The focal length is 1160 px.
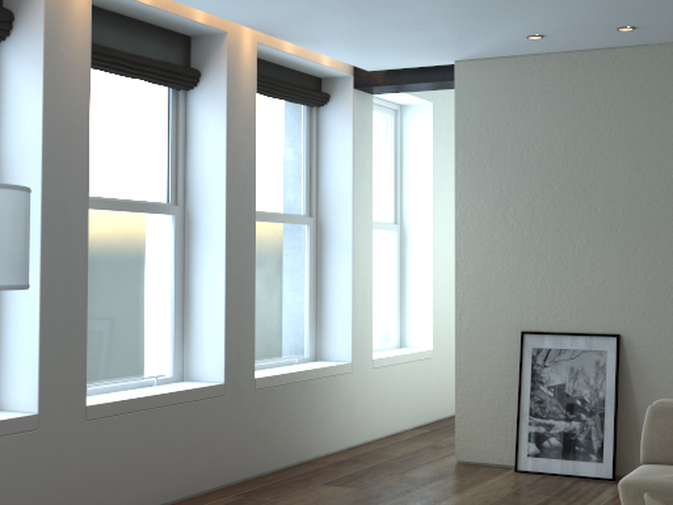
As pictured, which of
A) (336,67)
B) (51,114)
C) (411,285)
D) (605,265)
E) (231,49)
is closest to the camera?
(51,114)

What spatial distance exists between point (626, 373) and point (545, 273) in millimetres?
889

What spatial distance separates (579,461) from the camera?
8147mm

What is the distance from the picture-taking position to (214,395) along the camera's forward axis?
24.7ft

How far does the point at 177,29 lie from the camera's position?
24.8ft

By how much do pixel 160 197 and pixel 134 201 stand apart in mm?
306

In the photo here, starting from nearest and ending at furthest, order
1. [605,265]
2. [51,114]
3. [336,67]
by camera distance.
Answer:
[51,114]
[605,265]
[336,67]

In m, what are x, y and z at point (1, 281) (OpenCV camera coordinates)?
(-1.15, 0.10, 3.96)

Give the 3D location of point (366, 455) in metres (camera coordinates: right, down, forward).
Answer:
(0.23, 1.55, 8.98)

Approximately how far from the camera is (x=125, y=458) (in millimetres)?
6668

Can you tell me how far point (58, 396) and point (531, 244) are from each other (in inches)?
150

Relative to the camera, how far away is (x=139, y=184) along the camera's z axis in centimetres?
741

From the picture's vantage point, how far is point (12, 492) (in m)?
5.82

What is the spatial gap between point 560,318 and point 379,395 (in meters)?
2.08

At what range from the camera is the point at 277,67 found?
8883 millimetres

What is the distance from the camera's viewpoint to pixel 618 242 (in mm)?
8206

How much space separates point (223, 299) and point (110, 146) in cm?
128

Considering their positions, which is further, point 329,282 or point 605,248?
point 329,282

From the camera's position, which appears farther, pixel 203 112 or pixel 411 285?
pixel 411 285

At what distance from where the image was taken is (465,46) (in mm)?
8191

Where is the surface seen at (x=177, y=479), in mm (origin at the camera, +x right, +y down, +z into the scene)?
(-975, 1390, 7153)

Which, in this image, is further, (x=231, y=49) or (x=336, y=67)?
(x=336, y=67)

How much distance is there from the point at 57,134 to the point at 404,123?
5512 mm
